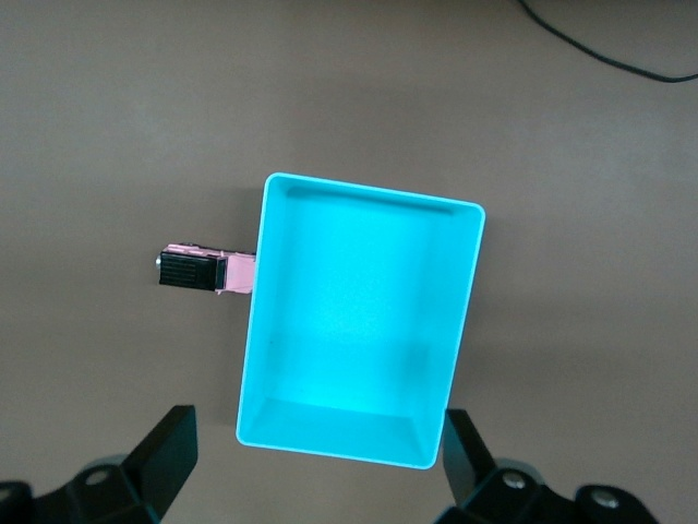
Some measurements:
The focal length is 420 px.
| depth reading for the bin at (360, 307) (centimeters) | 57.6 |
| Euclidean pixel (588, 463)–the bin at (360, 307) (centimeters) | 41.0 |
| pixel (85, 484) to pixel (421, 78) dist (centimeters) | 54.6 |
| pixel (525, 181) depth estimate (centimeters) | 55.6 |
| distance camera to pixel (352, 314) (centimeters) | 57.8 |
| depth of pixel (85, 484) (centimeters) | 10.2 |
